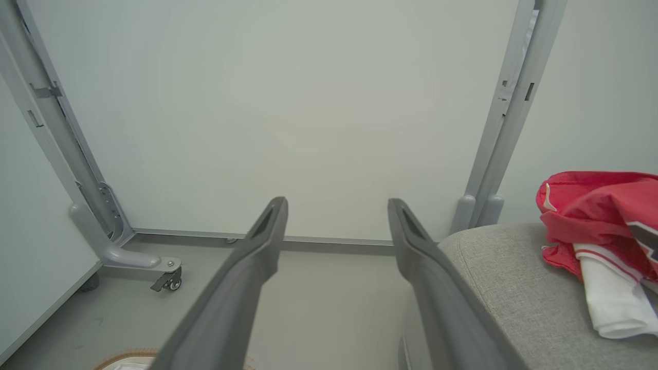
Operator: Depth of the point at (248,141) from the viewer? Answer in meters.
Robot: I'd estimate 0.591 m.
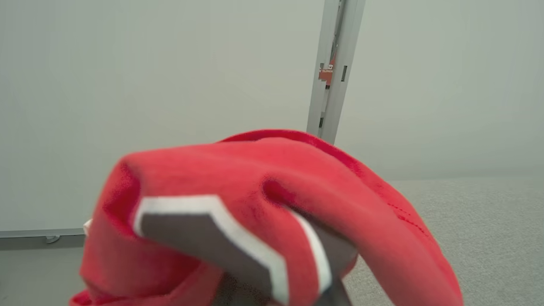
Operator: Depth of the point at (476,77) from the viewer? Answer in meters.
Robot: I'd estimate 0.725 m.
